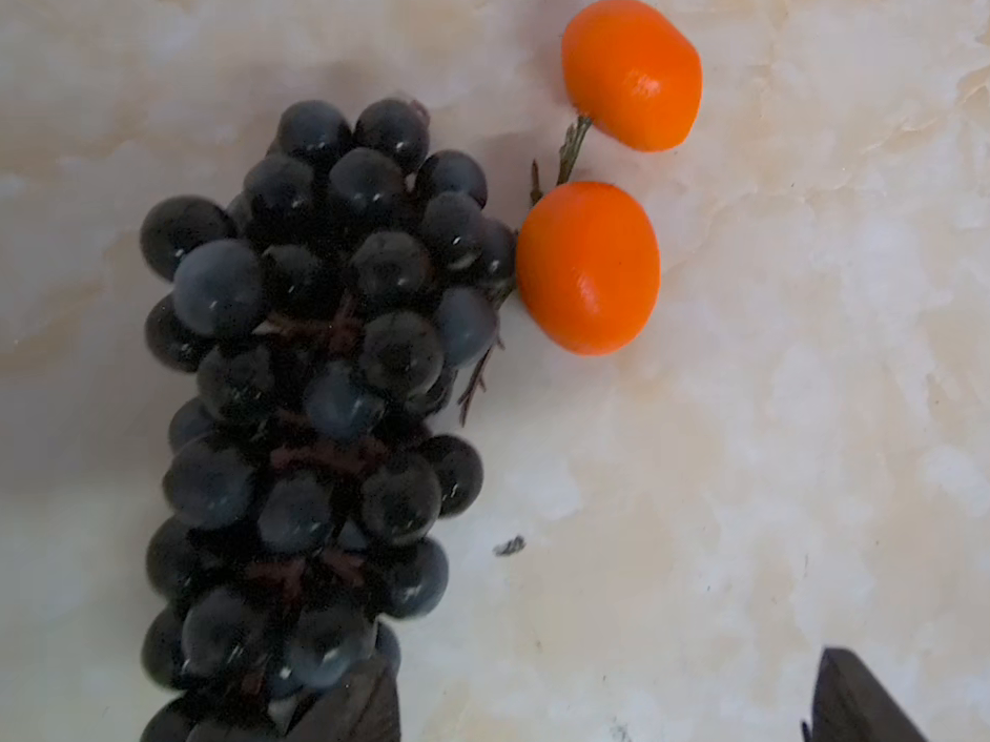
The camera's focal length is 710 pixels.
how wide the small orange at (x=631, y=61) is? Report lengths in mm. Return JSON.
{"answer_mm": 43}
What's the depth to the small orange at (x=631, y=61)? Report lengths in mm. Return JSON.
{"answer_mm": 184}
